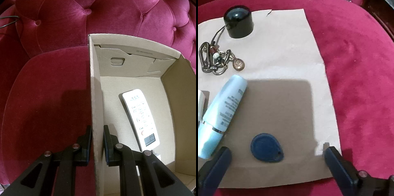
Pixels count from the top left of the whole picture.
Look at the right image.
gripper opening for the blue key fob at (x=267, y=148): 3 cm
